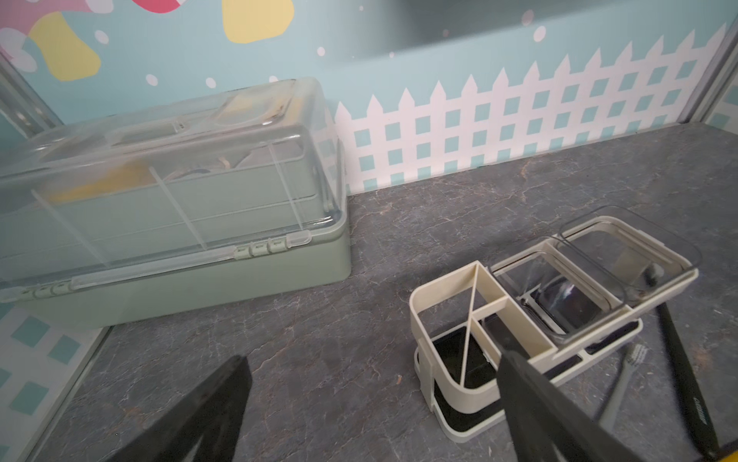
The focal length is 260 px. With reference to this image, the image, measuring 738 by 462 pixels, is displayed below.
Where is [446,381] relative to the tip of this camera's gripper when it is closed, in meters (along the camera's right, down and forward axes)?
(0.047, 0.044, 0.069)

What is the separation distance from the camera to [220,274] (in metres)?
0.310

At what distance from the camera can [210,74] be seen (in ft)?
1.319

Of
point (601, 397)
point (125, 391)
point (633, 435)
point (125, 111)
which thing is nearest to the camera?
point (633, 435)

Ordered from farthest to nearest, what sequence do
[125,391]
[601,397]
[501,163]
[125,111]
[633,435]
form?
[501,163] > [125,111] > [125,391] > [601,397] > [633,435]

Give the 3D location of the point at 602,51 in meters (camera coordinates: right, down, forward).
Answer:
(0.423, -0.297, 0.473)

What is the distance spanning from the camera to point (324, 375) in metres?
0.281

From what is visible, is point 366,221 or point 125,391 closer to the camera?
point 125,391

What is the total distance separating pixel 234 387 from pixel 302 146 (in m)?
0.195

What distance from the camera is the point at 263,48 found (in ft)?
1.291

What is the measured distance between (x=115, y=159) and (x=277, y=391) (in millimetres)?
259

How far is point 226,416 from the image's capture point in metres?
0.083

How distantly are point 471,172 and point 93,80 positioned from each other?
63.4 cm

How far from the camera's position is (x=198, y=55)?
386 mm

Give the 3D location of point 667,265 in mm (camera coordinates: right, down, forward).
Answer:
(249, 33, 217)

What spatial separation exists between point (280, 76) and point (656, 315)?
0.571m

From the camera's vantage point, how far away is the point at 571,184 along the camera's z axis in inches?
17.79

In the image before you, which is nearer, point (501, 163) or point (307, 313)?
point (307, 313)

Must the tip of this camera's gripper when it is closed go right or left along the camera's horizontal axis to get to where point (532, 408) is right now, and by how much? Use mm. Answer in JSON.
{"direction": "right", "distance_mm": 47}

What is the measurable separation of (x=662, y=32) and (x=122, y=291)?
933 mm

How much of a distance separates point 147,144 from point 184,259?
111mm

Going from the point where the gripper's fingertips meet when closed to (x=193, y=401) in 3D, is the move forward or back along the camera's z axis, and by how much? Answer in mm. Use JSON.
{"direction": "back", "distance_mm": 24}

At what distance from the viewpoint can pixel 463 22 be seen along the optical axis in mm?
416

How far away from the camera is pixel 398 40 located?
416 millimetres

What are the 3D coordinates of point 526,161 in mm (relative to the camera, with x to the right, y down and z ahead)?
(312, -118, 522)

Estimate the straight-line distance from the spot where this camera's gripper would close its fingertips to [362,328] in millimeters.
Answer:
230

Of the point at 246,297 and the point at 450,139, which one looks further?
the point at 450,139
